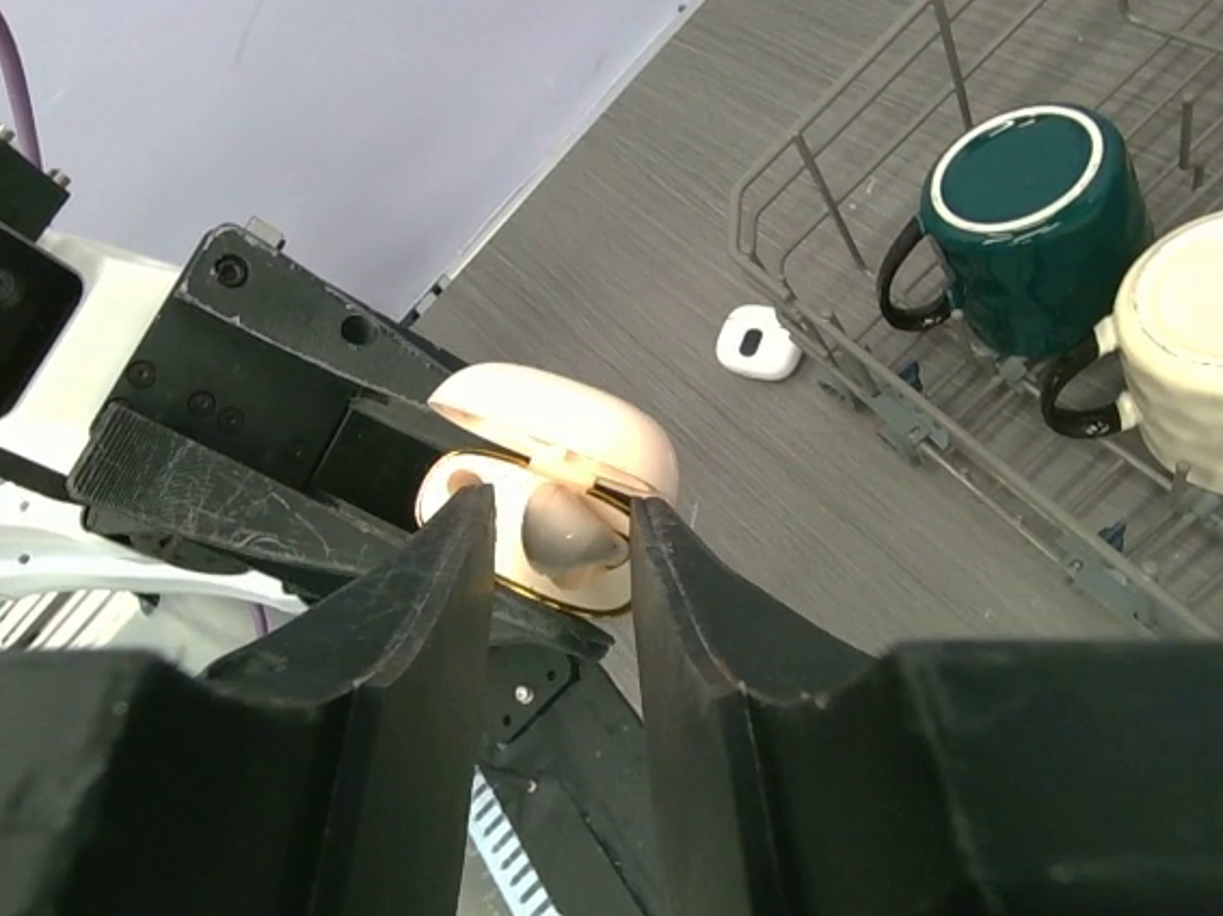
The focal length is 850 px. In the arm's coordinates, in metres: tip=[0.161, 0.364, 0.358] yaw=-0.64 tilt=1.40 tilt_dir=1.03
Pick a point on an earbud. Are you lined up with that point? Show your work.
Earbud: at (567, 543)
Spot straight below the gripper: (570, 521)
Error right in the picture ≈ -0.001 m
Error up in the picture ≈ -0.003 m
Picture right, in the arm's axes = (cos(yaw), sin(yaw)) = (cos(-0.64), sin(-0.64)) = (0.802, -0.597)
Picture up, in the arm's axes = (-sin(yaw), cos(yaw)) = (0.597, 0.802)
Move = error right × picture right + error up × picture up = -0.001 × (0.802, -0.597) + (-0.003) × (0.597, 0.802) = (-0.003, -0.002) m
New position = tip + move = (0.161, 0.364) + (-0.003, -0.002) = (0.158, 0.362) m
Length of the move = √((-0.003)² + (-0.002)²) = 0.004 m
Lined up (within 0.02 m)? 0.004 < 0.02, so yes
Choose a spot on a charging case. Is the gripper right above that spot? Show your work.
Charging case: at (573, 435)
Spot straight below the gripper: (570, 521)
Error right in the picture ≈ 0.006 m
Error up in the picture ≈ 0.012 m
Picture right, in the arm's axes = (cos(yaw), sin(yaw)) = (cos(-0.64), sin(-0.64)) = (0.802, -0.597)
Picture up, in the arm's axes = (-sin(yaw), cos(yaw)) = (0.597, 0.802)
Move = error right × picture right + error up × picture up = 0.006 × (0.802, -0.597) + 0.012 × (0.597, 0.802) = (0.012, 0.006) m
New position = tip + move = (0.161, 0.364) + (0.012, 0.006) = (0.173, 0.370) m
Length of the move = √(0.012² + 0.006²) = 0.013 m
Lined up (within 0.02 m)? 0.013 < 0.02, so yes
